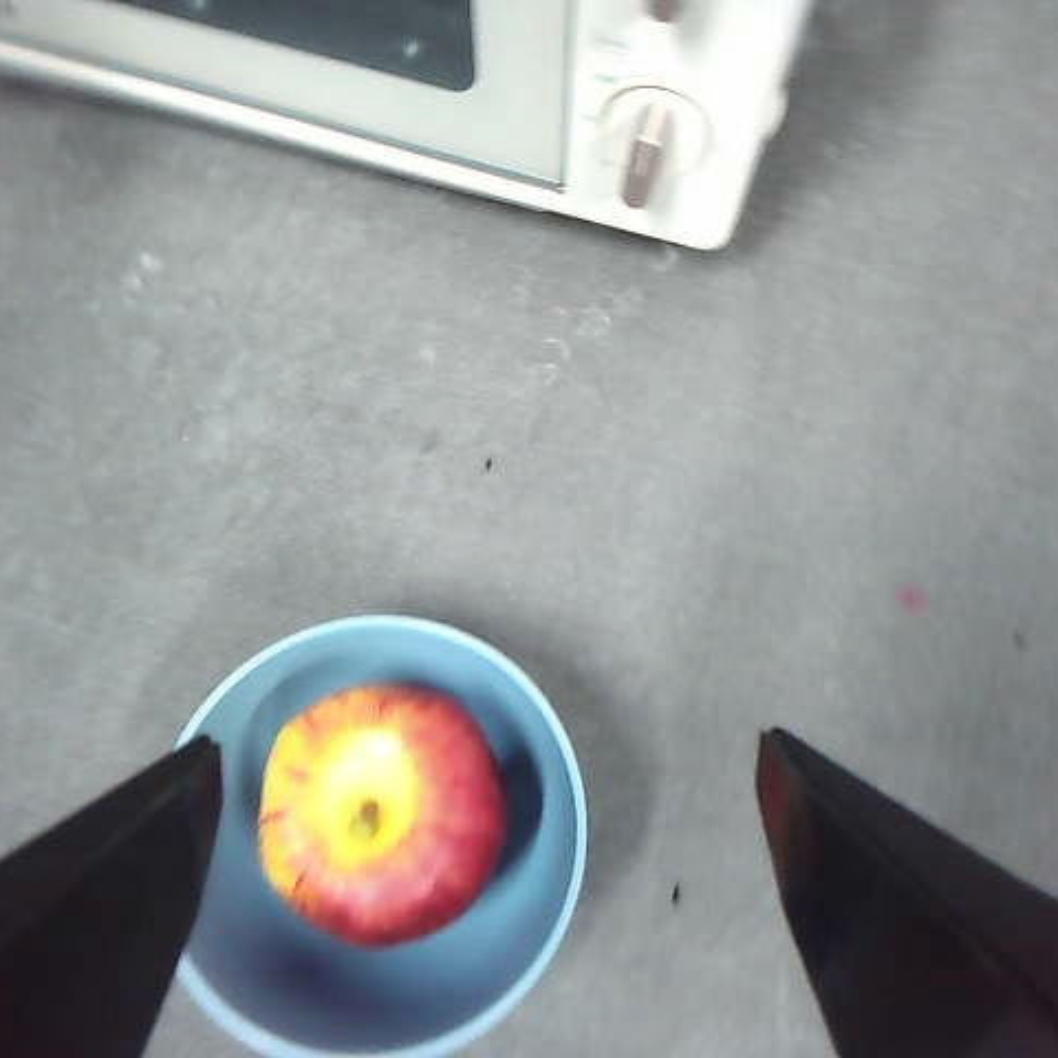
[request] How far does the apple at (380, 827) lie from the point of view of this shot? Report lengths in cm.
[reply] approx. 26.6 cm
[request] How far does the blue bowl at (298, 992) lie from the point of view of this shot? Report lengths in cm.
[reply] approx. 28.3 cm
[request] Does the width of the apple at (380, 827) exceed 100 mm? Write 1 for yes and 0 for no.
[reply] 0
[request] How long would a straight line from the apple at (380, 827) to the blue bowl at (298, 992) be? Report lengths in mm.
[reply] approx. 60 mm
